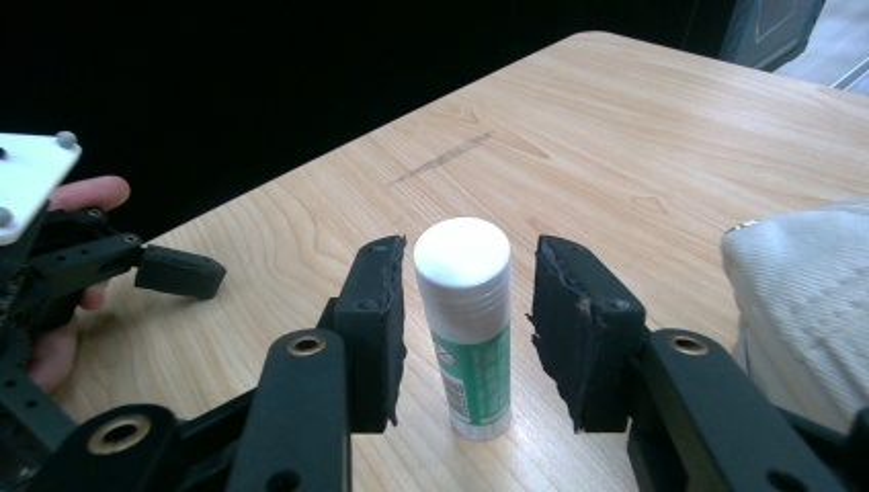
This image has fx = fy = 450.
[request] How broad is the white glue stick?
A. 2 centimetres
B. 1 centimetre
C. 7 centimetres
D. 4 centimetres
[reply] A
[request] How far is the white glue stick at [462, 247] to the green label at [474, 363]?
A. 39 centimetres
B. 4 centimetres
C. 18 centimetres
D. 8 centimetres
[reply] B
